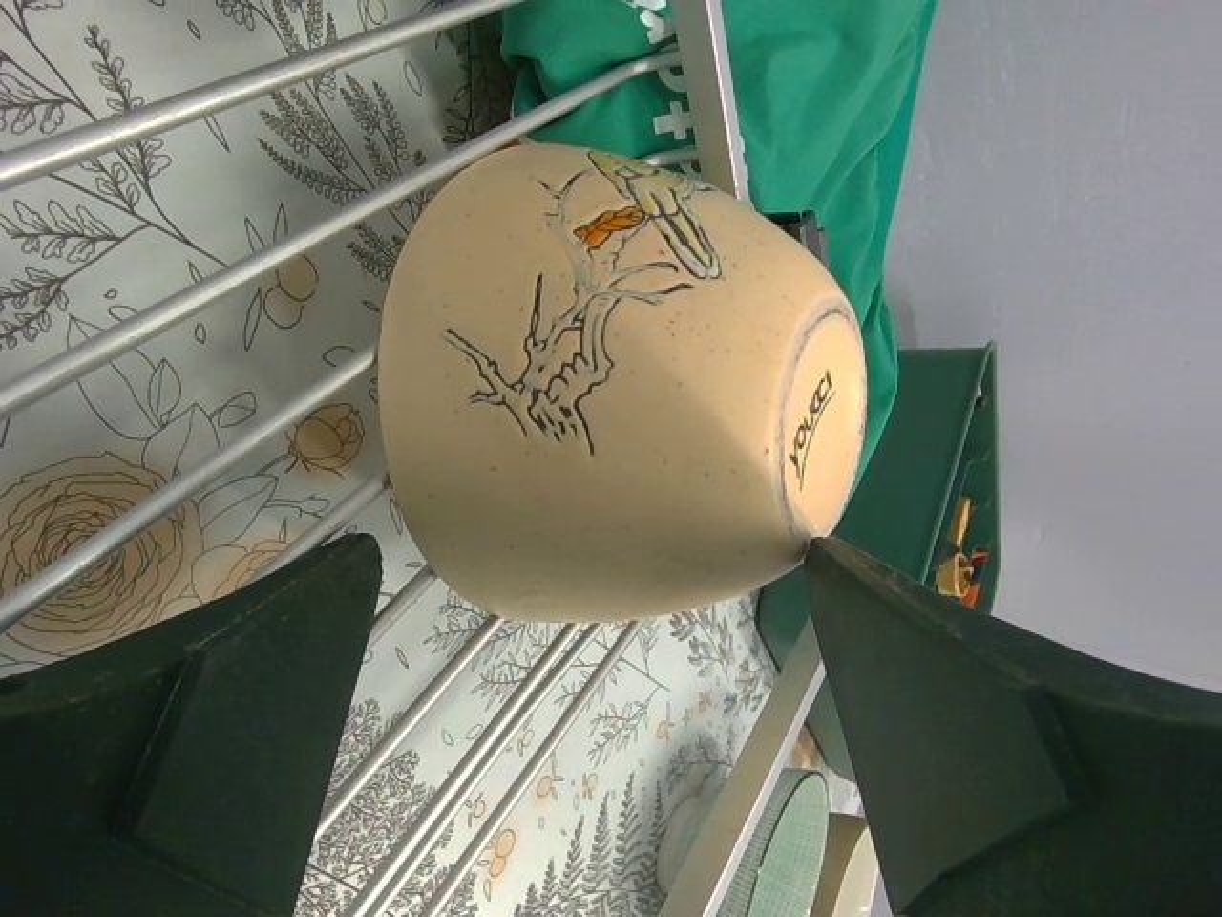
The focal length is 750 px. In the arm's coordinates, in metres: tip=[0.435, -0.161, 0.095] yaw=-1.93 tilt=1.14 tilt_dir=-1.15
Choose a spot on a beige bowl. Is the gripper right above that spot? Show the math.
Beige bowl: at (621, 367)
Spot straight below the gripper: (589, 556)
Gap right in the image ≈ -0.020 m (measured parallel to the ground, though from here the point appears right of the landing spot)
Gap up in the image ≈ 0.038 m
Image right, in the arm's axes = (cos(yaw), sin(yaw)) = (cos(-1.93), sin(-1.93)) = (-0.352, -0.936)
Image up, in the arm's axes = (-sin(yaw), cos(yaw)) = (0.936, -0.352)
Move = gap right × image right + gap up × image up = -0.020 × (-0.352, -0.936) + 0.038 × (0.936, -0.352) = (0.043, 0.005) m
Target = tip + move = (0.435, -0.161) + (0.043, 0.005) = (0.478, -0.156) m
Length of the move = √(0.043² + 0.005²) = 0.043 m
Lined up (within 0.02 m)? 0.043 ≥ 0.02, so no
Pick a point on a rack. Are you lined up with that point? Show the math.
Rack: at (62, 151)
Spot straight below the gripper: (589, 556)
Gap right in the image ≈ -0.060 m
Gap up in the image ≈ 0.072 m
Image right, in the arm's axes = (cos(yaw), sin(yaw)) = (cos(-1.93), sin(-1.93)) = (-0.352, -0.936)
Image up, in the arm's axes = (-sin(yaw), cos(yaw)) = (0.936, -0.352)
Move = gap right × image right + gap up × image up = -0.060 × (-0.352, -0.936) + 0.072 × (0.936, -0.352) = (0.089, 0.031) m
Target = tip + move = (0.435, -0.161) + (0.089, 0.031) = (0.524, -0.130) m
Length of the move = √(0.089² + 0.031²) = 0.094 m
Lined up (within 0.02 m)? 0.094 ≥ 0.02, so no
